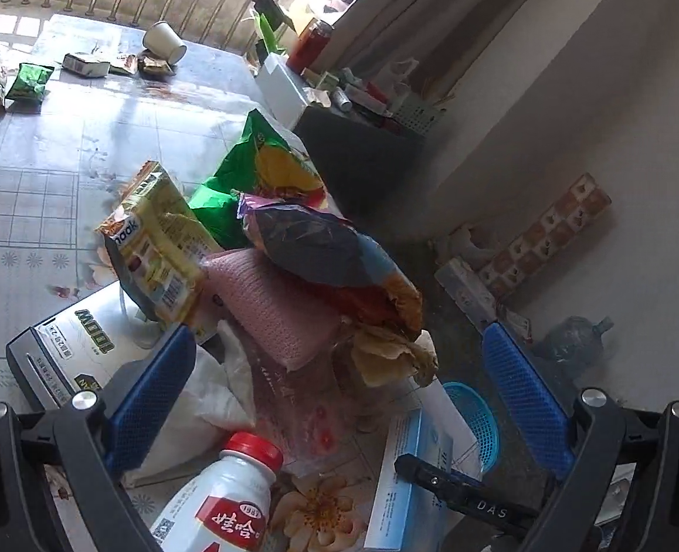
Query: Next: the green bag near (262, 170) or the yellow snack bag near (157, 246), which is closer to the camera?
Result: The yellow snack bag.
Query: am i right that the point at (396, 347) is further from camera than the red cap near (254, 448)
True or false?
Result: True.
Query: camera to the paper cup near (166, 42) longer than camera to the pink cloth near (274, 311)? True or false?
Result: True.
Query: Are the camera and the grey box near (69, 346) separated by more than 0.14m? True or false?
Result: True.
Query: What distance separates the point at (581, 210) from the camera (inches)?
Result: 49.2in.
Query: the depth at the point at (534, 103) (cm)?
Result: 112.8cm.
